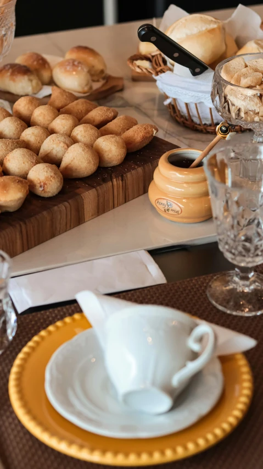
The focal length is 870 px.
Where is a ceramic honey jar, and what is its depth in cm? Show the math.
Pixel: (180, 188)
Edges: (172, 150), (189, 222)
Apparent size = sqrt((189 - 172)^2 + (222 - 150)^2) = 74 px
Actual size ≈ 9.6 cm
Depth = focal length * actual size / apparent size = 870 * 9.6 / 74 = 112.9 cm
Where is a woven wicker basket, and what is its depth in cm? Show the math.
Pixel: (173, 105)
Edges: (135, 54), (211, 133)
Apparent size = sqrt((211 - 135)^2 + (133 - 54)^2) = 110 px
Actual size ≈ 17.7 cm
Depth = focal length * actual size / apparent size = 870 * 17.7 / 110 = 140.0 cm
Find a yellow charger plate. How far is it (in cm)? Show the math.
Pixel: (107, 446)
Edges: (9, 390), (236, 425)
Apparent size = sqrt((236 - 9)^2 + (425 - 390)^2) = 230 px
Actual size ≈ 20.0 cm
Depth = focal length * actual size / apparent size = 870 * 20.0 / 230 = 75.7 cm
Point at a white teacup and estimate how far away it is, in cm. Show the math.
Pixel: (154, 354)
Edges: (118, 396), (190, 318)
Apparent size = sqrt((190 - 118)^2 + (396 - 318)^2) = 106 px
Actual size ≈ 9.2 cm
Depth = focal length * actual size / apparent size = 870 * 9.2 / 106 = 75.5 cm
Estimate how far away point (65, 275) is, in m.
1.019
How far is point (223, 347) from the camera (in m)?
0.806
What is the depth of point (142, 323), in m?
0.757
